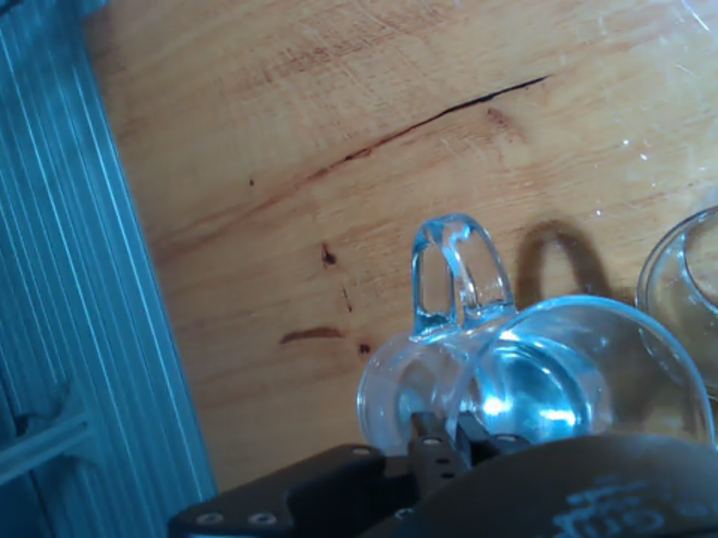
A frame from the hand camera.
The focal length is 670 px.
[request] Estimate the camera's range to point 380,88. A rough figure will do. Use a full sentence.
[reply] From the viewpoint of this photo, point 380,88 is 45 cm away.
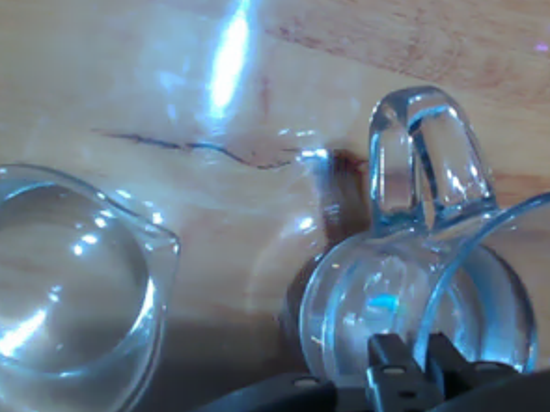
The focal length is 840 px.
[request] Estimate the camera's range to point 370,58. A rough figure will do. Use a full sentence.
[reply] From the viewpoint of this photo, point 370,58 is 36 cm away.
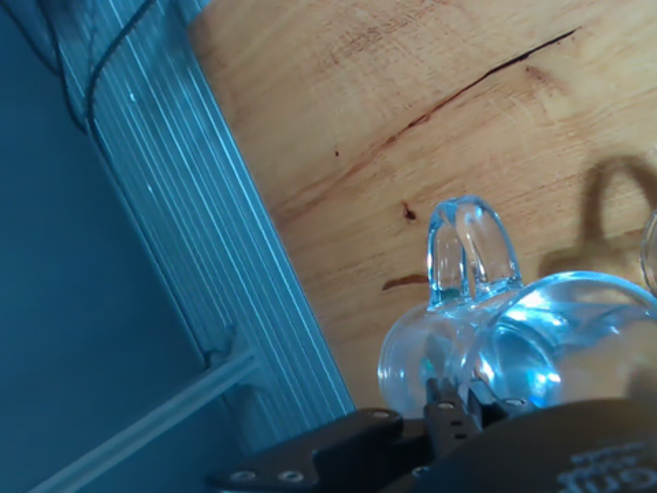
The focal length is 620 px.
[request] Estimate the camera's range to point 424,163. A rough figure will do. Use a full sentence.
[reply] From the viewpoint of this photo, point 424,163 is 48 cm away.
